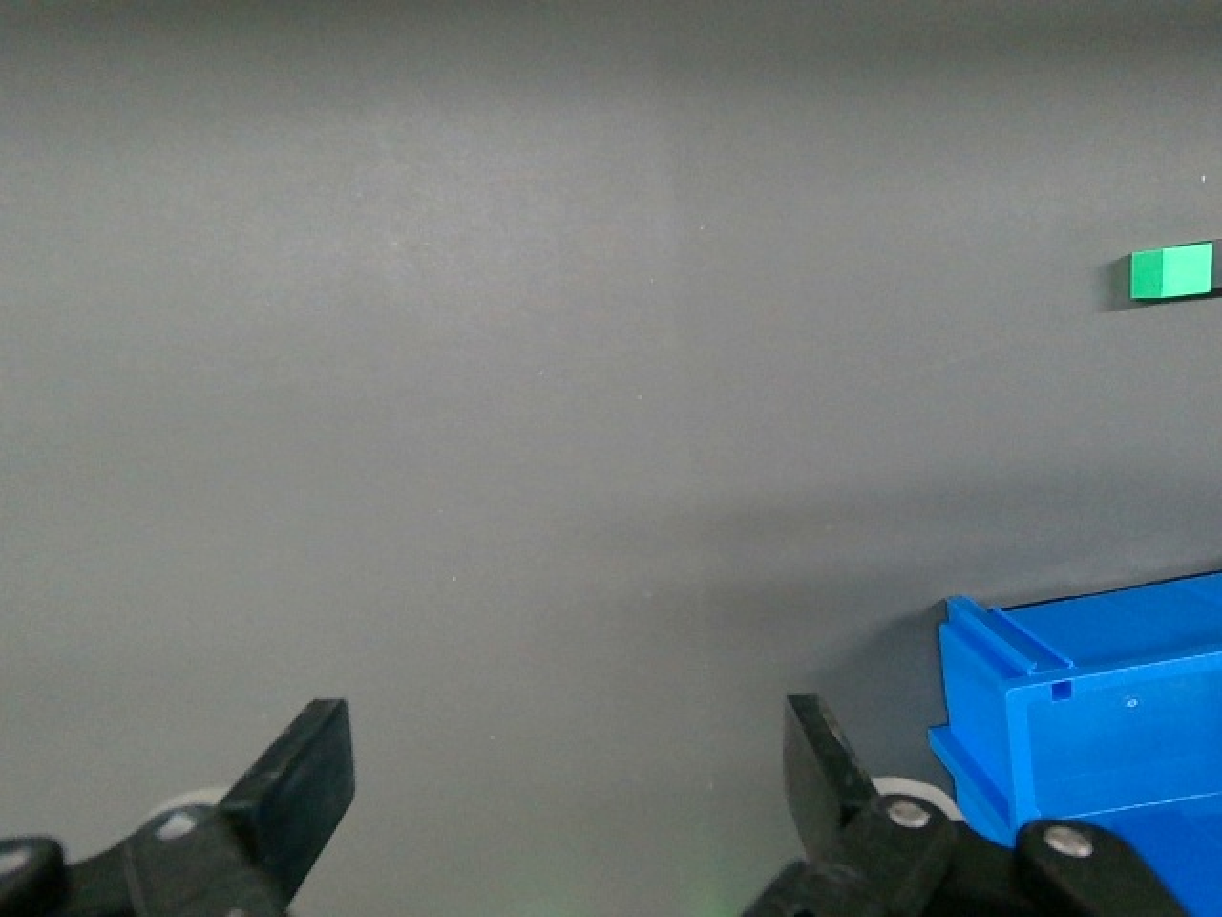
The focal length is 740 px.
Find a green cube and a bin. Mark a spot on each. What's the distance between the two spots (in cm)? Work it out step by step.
Green cube: at (1169, 274), depth ≈ 53.7 cm
Bin: at (1070, 746), depth ≈ 63.3 cm
Offset in the image plane ≈ 38.2 cm
Depth offset = 63.3 - 53.7 = 9.6 cm
Straight-line distance = √(offset in the image plane² + depth offset²) = √(38.2² + 9.6²) = 39.4 cm
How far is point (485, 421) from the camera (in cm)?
58.3
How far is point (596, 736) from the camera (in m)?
0.627
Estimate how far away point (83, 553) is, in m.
0.599
